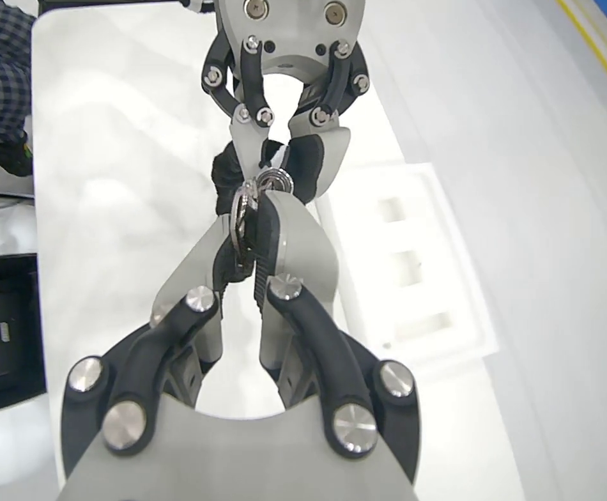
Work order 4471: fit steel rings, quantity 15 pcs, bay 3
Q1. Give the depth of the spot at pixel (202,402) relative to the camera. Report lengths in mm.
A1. roughly 391 mm

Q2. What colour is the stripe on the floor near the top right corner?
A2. Yellow.

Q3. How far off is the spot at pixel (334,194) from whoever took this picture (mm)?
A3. roughly 464 mm

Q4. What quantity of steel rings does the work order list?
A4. 15 pcs.

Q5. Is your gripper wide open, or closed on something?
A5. Closed on something.

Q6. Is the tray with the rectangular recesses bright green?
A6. No, it's white.

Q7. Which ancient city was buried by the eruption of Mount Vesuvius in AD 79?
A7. The Roman city of Pompeii was buried by the eruption.

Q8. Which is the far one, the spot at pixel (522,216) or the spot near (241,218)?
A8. the spot at pixel (522,216)

